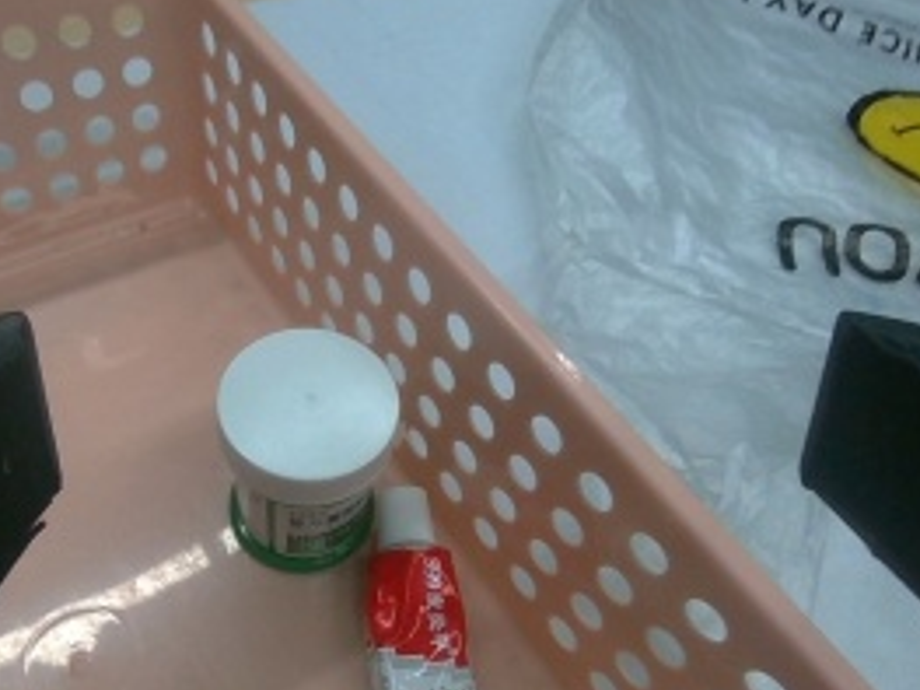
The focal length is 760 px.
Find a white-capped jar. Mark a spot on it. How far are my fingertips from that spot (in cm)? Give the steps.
Where the fingertips would meet: at (426, 353), depth ≈ 10.8 cm
White-capped jar: at (306, 394), depth ≈ 16.8 cm
Ahead = object depth − fingertip depth = 16.8 − 10.8 = 6.0 cm
Right of the fingertips ≈ -2.4 cm
Down from the fingertips ≈ 0.6 cm
Total distance = √(ahead² + right² + down²) = √(6.0² + (-2.4)² + 0.6²) = 6.5 cm
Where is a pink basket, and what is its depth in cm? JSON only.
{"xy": [159, 201], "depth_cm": 26.1}
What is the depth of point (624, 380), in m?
0.250
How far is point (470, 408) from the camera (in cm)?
17.5
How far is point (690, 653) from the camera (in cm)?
14.4
